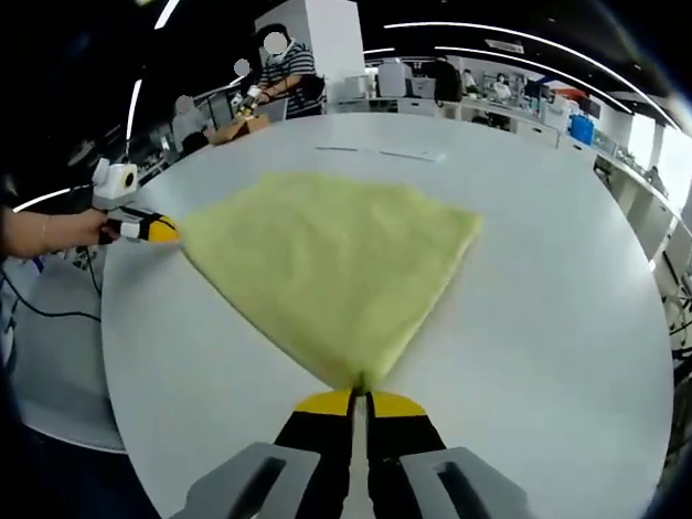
The distance from the camera to the spot at (262,441) comes out to 10 cm.
Measured from the camera, the closer of the spot at (429,292) and the spot at (514,117) is the spot at (429,292).
The straight-line distance between the spot at (257,343) and the spot at (421,109) is 235 cm.
How much farther the spot at (299,104) is than the spot at (257,343) from the camera: 115 cm.
The spot at (229,379) sits 13 cm from the camera.
The estimated depth of the spot at (421,109) from the camera is 180 cm.
